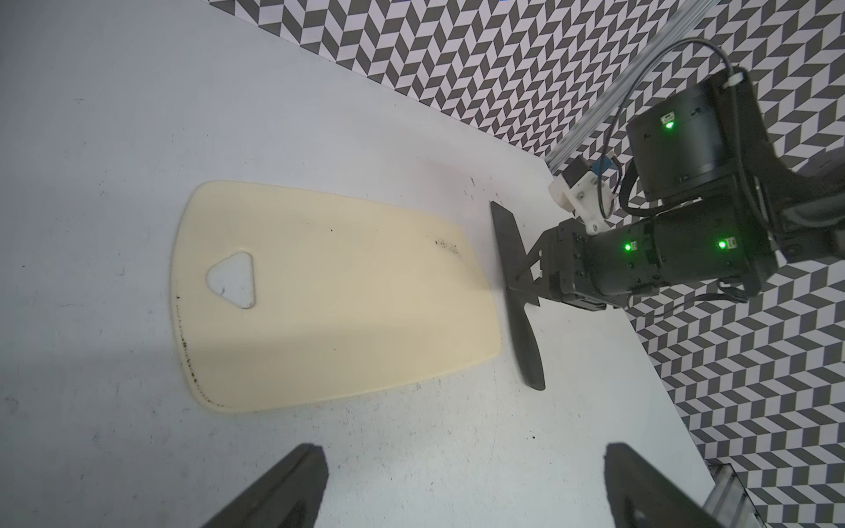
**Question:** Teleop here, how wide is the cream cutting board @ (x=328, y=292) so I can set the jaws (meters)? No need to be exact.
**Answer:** About 0.20 m

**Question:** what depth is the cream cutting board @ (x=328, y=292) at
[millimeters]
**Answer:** About 272 mm

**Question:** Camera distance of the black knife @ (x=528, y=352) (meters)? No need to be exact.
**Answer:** About 0.38 m

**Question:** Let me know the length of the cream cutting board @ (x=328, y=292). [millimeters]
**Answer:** About 322 mm

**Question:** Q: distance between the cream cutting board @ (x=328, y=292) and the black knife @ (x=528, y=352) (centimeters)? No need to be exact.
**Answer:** About 26 cm

